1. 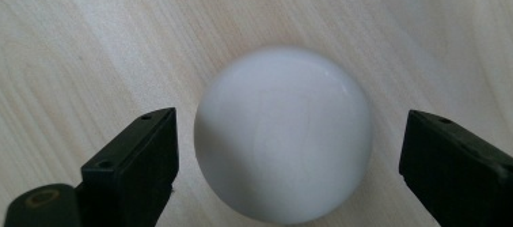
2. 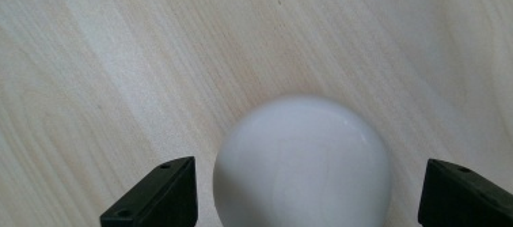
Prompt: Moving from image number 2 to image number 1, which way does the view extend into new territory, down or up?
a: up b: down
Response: b: down

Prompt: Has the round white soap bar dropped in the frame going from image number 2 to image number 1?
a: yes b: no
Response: b: no

